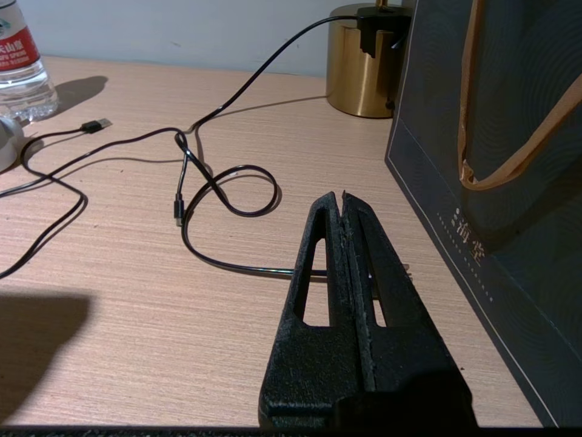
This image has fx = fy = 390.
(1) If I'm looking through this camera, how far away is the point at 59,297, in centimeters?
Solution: 29.4 cm or so.
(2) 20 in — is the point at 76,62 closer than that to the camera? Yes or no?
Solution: no
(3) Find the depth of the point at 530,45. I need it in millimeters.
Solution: 196 mm.
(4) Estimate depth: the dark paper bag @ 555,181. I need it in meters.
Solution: Around 0.195 m.
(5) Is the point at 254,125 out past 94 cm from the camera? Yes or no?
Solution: no
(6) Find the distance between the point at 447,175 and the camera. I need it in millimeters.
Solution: About 300 mm.
